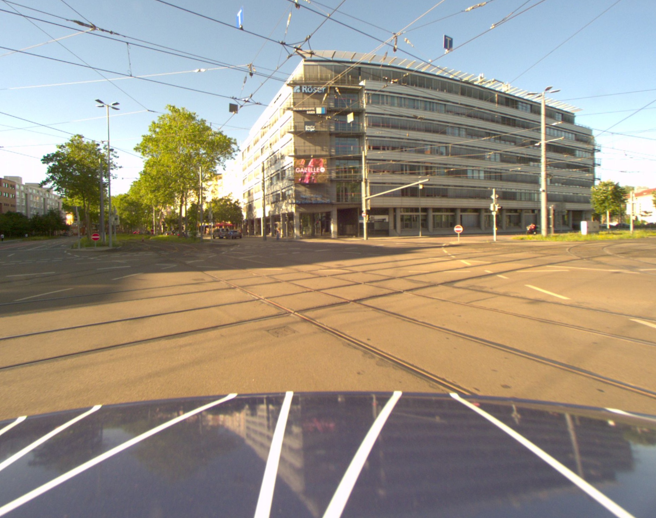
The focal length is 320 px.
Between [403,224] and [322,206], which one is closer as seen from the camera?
[322,206]

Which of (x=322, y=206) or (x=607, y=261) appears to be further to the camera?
(x=322, y=206)

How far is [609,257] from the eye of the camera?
1895 cm

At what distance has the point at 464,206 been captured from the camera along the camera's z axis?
174 feet

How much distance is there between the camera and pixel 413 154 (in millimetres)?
47524

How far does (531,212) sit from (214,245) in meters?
61.0

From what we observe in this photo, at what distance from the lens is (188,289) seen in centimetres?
892

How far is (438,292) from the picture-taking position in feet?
29.8

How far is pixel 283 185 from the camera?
4822cm

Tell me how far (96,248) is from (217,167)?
24.0 meters

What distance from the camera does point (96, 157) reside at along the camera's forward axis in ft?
138

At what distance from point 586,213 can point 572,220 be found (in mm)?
12289

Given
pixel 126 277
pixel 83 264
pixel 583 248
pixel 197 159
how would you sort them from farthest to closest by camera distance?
pixel 197 159 → pixel 583 248 → pixel 83 264 → pixel 126 277

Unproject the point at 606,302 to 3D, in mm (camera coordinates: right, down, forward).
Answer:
(6235, 923, 8226)

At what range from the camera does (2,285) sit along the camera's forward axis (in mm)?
9470

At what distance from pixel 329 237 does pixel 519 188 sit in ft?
120

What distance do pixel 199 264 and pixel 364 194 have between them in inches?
1249

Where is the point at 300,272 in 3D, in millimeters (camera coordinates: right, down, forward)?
(-1223, 526, 12967)

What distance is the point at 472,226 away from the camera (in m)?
56.3

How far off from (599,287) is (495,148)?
53.8 meters

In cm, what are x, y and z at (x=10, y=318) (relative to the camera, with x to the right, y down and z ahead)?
(-647, 122, 588)

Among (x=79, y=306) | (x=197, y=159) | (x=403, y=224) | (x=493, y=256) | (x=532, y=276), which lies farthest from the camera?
(x=403, y=224)

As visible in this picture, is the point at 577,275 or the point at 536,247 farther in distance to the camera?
the point at 536,247
